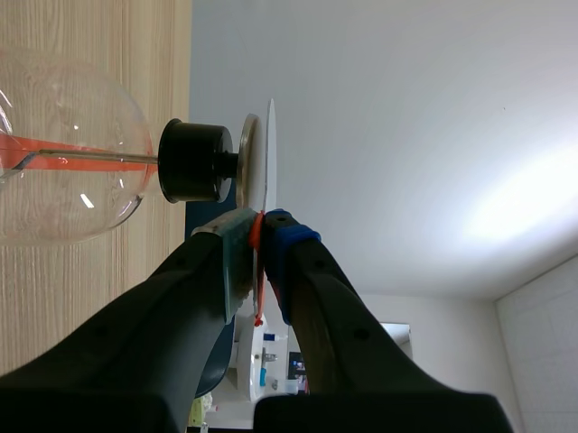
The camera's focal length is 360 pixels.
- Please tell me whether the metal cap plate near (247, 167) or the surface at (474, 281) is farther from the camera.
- The surface at (474, 281)
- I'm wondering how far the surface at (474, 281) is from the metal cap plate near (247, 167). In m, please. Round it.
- 2.72m
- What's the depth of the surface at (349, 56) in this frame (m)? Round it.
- 1.07m
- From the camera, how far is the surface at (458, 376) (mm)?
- 2538mm
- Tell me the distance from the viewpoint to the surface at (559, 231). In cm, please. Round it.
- 185cm
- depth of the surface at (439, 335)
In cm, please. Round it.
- 268cm
